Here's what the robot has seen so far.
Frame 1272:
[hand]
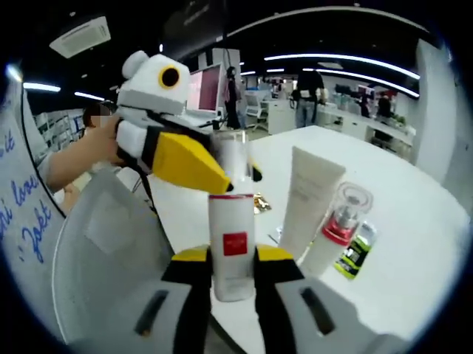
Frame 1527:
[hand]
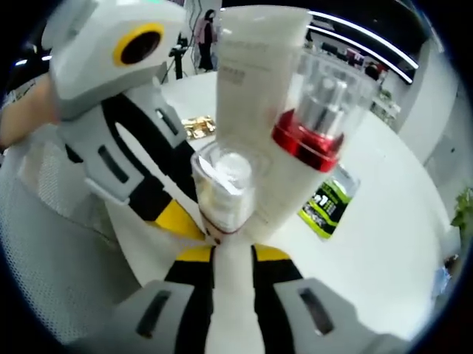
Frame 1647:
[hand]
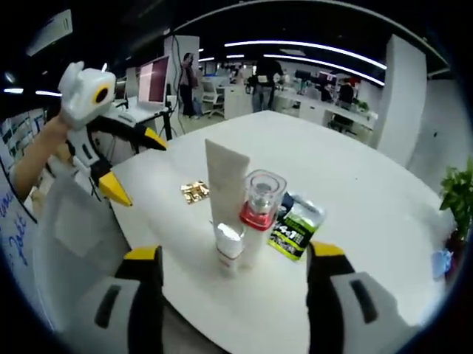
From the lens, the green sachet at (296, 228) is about 28.3 centimeters away.
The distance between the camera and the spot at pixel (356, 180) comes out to 42.1 centimeters.
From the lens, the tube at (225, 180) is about 16.3 centimeters away.
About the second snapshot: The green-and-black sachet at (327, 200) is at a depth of 19.0 centimeters.
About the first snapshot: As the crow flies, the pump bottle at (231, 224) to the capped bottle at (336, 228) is 11.0 centimeters.
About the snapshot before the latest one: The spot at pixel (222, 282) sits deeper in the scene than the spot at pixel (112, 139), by 5.7 centimeters.
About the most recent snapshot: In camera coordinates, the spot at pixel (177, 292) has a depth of 17.7 centimeters.
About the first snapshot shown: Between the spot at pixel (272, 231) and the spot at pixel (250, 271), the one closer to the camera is the spot at pixel (250, 271).
